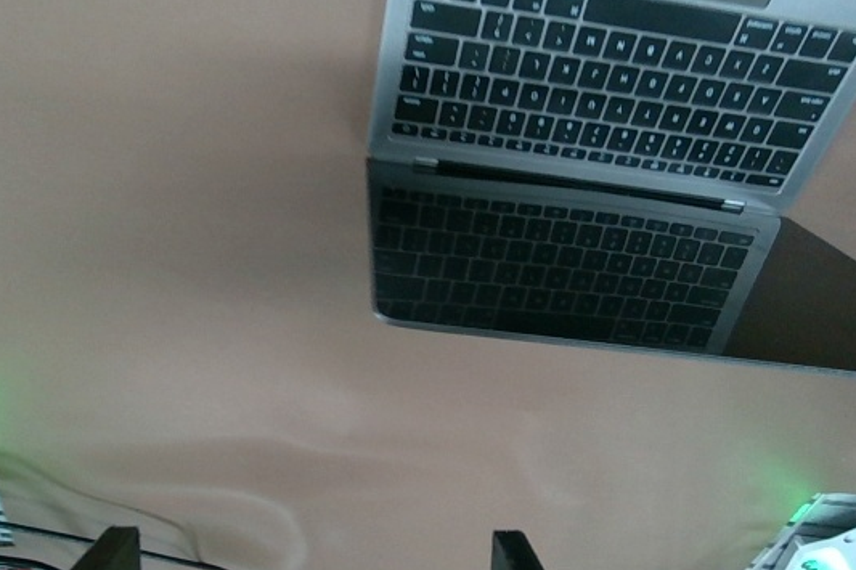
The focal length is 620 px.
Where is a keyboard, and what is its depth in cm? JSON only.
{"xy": [517, 65], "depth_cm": 38.0}
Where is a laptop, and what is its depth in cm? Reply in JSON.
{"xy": [614, 93], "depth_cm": 39.1}
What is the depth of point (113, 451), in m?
0.579
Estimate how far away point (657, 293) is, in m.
0.308
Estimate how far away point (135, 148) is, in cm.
41.3
